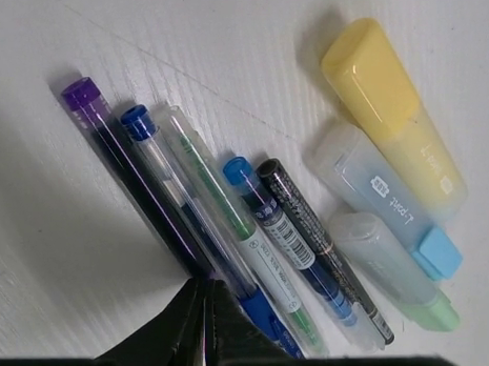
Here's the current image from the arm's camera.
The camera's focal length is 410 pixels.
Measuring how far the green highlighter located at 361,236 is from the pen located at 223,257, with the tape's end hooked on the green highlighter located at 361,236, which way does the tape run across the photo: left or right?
left
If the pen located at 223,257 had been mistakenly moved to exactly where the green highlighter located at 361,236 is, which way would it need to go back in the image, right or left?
left
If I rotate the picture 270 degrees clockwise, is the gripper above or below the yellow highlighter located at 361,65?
below
